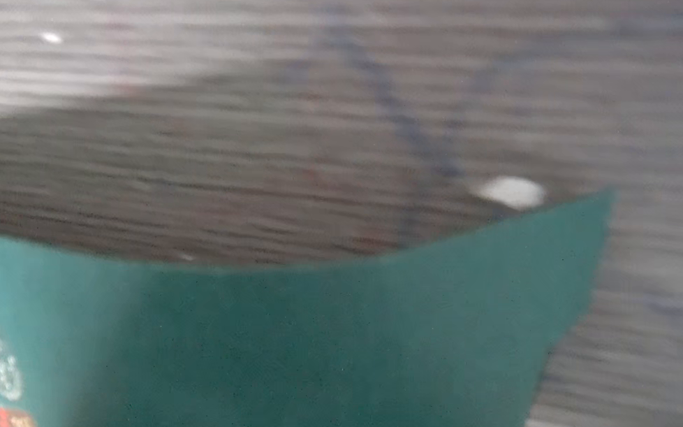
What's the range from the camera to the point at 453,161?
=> Approx. 7.1 cm
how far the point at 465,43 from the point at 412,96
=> Approx. 0.9 cm
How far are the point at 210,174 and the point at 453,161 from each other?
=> Approx. 3.9 cm
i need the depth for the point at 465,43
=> Approx. 6.5 cm
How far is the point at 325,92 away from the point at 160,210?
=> Approx. 3.7 cm
